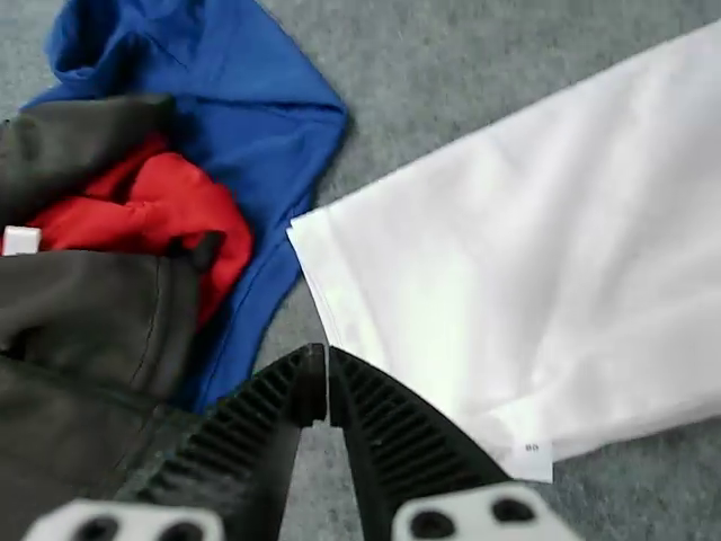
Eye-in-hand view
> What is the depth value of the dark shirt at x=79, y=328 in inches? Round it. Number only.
9
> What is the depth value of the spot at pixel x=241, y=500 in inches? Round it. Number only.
3
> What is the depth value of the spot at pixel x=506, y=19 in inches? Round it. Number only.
10
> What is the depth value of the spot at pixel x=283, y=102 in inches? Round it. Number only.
10
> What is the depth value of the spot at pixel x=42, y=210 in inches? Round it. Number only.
10
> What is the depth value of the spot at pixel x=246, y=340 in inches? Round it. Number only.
10
